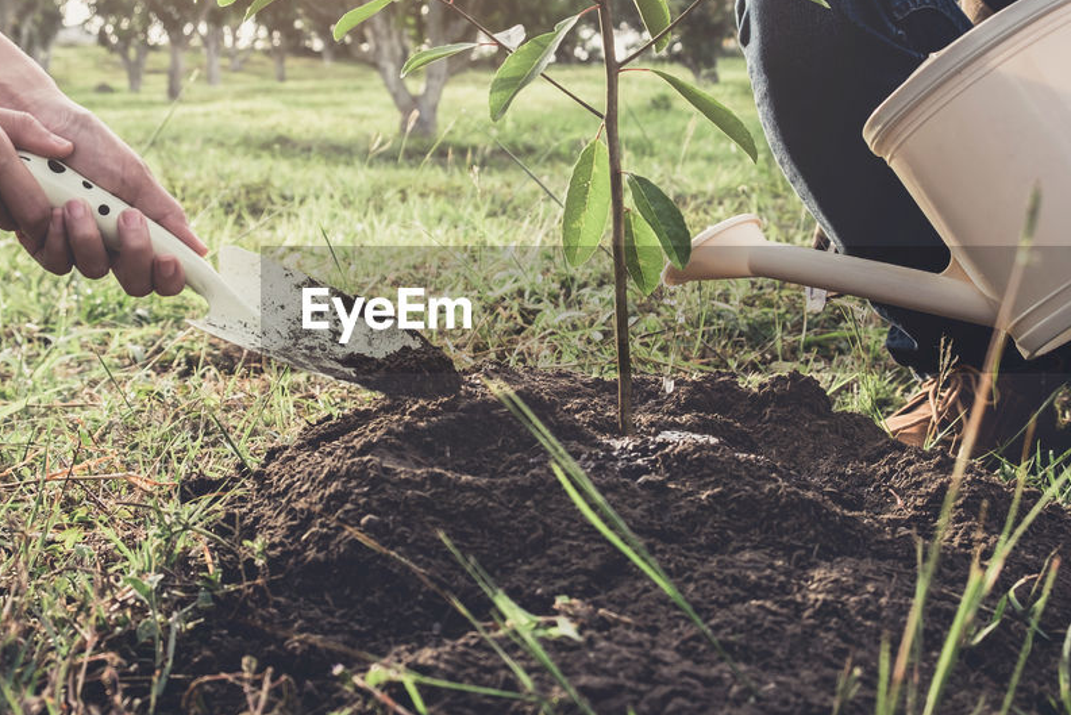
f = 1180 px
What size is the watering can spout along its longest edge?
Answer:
~17.0 cm
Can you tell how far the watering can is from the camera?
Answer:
~59.2 cm
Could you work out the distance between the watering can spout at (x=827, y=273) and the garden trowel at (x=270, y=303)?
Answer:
~34.1 cm
